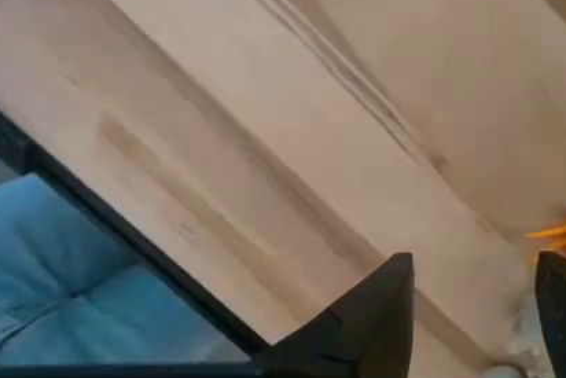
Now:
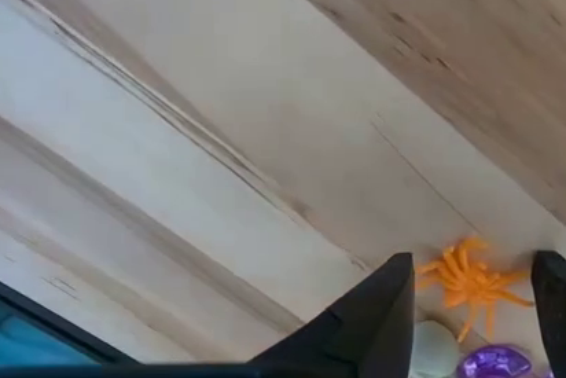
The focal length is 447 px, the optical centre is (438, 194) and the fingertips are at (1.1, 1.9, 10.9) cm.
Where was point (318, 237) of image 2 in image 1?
[447, 192]
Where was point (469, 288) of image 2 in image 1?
out of view
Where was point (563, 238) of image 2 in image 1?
out of view
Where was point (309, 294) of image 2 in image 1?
[429, 251]
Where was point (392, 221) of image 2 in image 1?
[532, 181]
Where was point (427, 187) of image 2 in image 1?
out of view
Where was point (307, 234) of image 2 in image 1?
[437, 189]
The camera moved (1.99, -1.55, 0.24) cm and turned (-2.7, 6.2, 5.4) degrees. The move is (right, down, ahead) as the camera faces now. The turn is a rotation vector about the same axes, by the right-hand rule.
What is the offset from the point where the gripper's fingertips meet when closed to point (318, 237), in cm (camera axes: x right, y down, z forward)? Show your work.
Same point in image 1: (447, 192)
Lens distortion: small
Without the rotation = (447, 192) rotated by (2.7, -6.2, -5.4) degrees = (397, 172)
Shift in x = 397 - 318 = 79 px
Pixels from centre = 397 - 438 = -41 px
Depth = (focal length × move right - pixels from centre × move ahead) / shift = (447 × 1.99 - (-41) × 0.24) / 79 = (889.53 - (-9.84)) / 79 = 899.37 / 79 = 11.4 cm
Right of the camera = (x - centre x) × depth / focal length = (318 - 438) × 11.4 / 447 = -3.1 cm
Down from the camera = (y - centre y) × depth / focal length = (237 - 194) × 11.4 / 447 = 1.1 cm
From the fingertips = (right, down, depth) - fingertips = (-3.1, 1.1, 11.4) - (1.1, 1.9, 10.9) = (-4.2, -0.8, 0.5) cm
Would closing now pinch that exact spot? maybe
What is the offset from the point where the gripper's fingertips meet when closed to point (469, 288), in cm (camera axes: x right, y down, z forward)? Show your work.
Same point in image 1: out of view, so can't triangulate
Estimated depth ≈ 10.6 cm
Right of the camera = (x - centre x) × depth / focal length = (469 - 438) × 10.6 / 447 = 0.7 cm
Down from the camera = (y - centre y) × depth / focal length = (288 - 194) × 10.6 / 447 = 2.2 cm
From the fingertips = (right, down, depth) - fingertips = (0.7, 2.2, 10.6) - (1.1, 1.9, 10.9) = (-0.4, 0.3, -0.3) cm
Would closing now pinch that exact spot? yes
